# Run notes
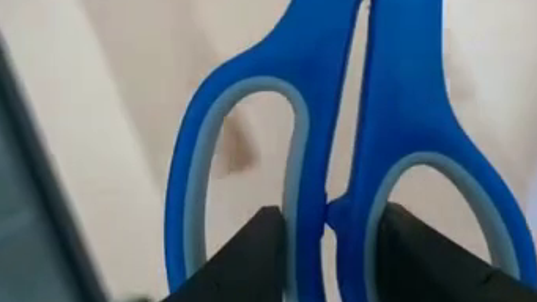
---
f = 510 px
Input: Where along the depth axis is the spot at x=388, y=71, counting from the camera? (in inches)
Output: The camera is 3.6 inches from the spot at x=388, y=71.
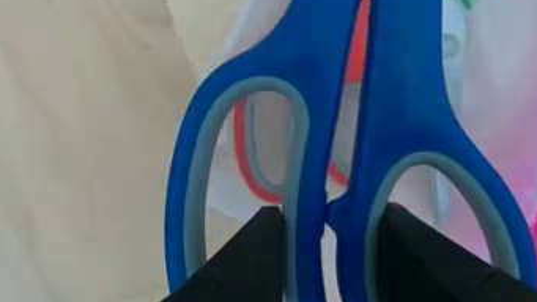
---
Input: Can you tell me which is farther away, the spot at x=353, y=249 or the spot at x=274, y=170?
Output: The spot at x=274, y=170 is deeper.
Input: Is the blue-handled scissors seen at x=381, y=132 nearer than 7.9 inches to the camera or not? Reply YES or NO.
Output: YES
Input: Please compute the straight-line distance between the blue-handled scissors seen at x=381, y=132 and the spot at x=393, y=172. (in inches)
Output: Close to 0.3 inches.
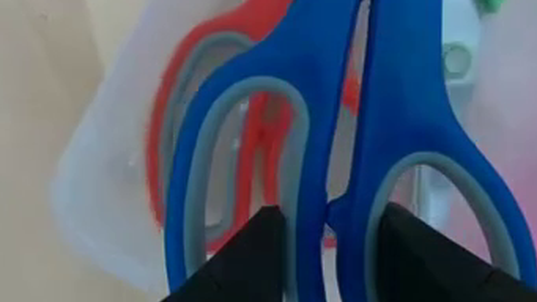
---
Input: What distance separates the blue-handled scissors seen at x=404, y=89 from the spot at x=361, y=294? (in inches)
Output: 1.5 inches or so.
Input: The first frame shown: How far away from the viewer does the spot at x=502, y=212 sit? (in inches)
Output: The depth is 3.7 inches.
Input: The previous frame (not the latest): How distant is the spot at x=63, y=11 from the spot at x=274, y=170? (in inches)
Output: The distance is about 4.5 inches.
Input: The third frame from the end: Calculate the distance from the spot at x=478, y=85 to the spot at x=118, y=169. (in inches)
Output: Approximately 6.3 inches.
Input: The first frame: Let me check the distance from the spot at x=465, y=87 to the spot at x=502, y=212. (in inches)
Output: The distance is about 4.9 inches.
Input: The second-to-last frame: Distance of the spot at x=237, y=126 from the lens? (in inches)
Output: About 8.7 inches from the camera.
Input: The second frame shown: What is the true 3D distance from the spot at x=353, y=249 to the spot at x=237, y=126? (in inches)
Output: It's about 5.2 inches.
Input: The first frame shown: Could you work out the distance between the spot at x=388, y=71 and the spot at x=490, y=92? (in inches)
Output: Just about 5.3 inches.
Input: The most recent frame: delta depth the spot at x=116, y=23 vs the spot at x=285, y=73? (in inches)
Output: Just about 2.3 inches.
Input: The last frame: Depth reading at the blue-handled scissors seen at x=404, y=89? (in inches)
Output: Estimated at 3.7 inches.
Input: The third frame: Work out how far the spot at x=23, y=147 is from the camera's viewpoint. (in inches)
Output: Its depth is about 6.5 inches.
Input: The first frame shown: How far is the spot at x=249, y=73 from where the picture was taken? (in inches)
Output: Roughly 3.7 inches from the viewpoint.
